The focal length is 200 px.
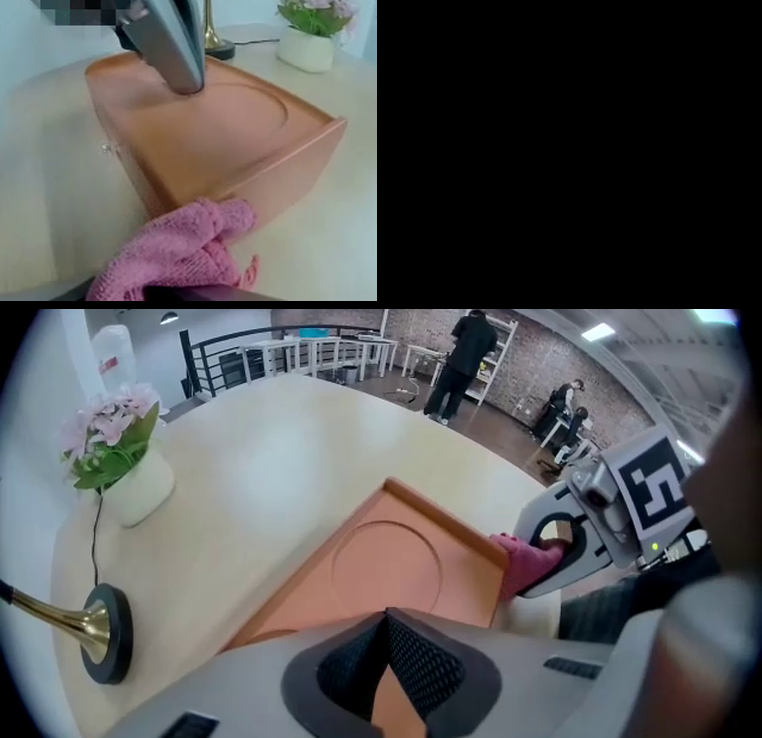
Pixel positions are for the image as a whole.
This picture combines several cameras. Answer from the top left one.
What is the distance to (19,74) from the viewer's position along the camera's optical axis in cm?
43.8

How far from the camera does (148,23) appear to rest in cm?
12.5

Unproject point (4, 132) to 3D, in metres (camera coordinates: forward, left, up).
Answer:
(0.262, 0.313, 0.040)

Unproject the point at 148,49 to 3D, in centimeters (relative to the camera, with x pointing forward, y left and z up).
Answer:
(14.3, 2.7, 7.6)

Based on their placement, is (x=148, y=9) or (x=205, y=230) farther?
(x=148, y=9)

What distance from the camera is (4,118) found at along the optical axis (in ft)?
0.974

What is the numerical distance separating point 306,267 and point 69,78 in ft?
1.750

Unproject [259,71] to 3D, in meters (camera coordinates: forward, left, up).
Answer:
(0.412, -0.146, 0.159)

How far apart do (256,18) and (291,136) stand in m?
0.923

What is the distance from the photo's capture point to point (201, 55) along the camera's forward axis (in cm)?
16.8

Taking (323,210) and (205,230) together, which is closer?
(205,230)

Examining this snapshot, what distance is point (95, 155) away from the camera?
0.221 meters

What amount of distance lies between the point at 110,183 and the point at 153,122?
8.7 cm

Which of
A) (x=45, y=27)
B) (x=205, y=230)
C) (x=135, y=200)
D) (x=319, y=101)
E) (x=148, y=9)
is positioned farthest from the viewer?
(x=45, y=27)

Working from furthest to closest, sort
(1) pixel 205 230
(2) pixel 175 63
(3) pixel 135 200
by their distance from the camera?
(3) pixel 135 200
(2) pixel 175 63
(1) pixel 205 230

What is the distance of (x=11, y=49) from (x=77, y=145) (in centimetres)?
46.0

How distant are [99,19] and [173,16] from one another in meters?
0.052

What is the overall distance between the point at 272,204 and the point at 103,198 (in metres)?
0.146

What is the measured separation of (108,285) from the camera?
0.056 meters

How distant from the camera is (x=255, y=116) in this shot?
0.497 feet

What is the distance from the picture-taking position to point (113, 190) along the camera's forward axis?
0.184 meters

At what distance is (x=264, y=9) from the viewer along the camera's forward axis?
32.50 inches

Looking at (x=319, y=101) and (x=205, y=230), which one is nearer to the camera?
(x=205, y=230)
